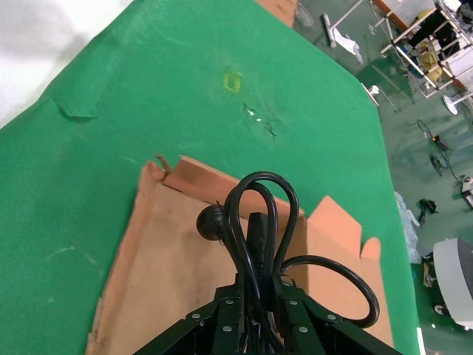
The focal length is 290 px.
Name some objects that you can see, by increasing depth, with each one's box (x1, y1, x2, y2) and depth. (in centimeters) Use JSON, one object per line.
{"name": "brown cardboard box", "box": [86, 157, 392, 355], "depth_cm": 29.2}
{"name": "white cloth", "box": [0, 0, 132, 128], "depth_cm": 33.3}
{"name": "clear plastic bag", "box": [295, 2, 315, 27], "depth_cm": 280.8}
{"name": "white cloth", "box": [333, 27, 363, 64], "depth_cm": 316.2}
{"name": "black power adapter", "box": [432, 135, 449, 152], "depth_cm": 340.1}

